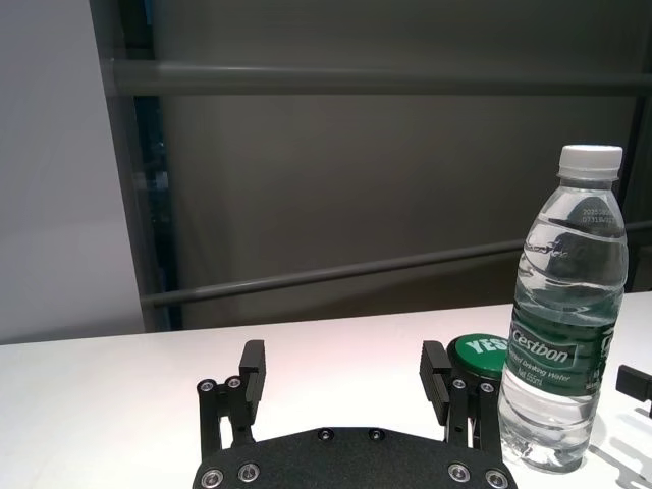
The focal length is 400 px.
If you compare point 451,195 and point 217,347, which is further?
point 451,195

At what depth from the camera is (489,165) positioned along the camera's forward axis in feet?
3.097

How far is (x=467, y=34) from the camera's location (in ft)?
2.656

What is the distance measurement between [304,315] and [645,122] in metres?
0.972

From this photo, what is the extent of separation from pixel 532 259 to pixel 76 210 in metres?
0.515

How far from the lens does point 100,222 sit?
51.9 cm

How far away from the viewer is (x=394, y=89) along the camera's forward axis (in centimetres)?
75.3

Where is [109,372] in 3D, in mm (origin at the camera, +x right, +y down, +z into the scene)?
(-223, 130, 417)

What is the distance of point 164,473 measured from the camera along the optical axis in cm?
30.4

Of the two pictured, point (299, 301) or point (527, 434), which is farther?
point (299, 301)

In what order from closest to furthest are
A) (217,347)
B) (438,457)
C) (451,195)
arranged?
1. (438,457)
2. (217,347)
3. (451,195)

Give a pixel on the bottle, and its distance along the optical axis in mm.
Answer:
[559, 341], 257 mm

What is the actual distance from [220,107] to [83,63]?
27.6 centimetres

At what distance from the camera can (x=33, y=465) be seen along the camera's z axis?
0.317 m

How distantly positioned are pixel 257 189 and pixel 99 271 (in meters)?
0.338

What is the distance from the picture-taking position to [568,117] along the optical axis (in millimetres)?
965

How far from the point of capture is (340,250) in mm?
902

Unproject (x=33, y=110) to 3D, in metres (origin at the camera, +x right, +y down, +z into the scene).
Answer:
(-0.333, -0.160, 0.457)
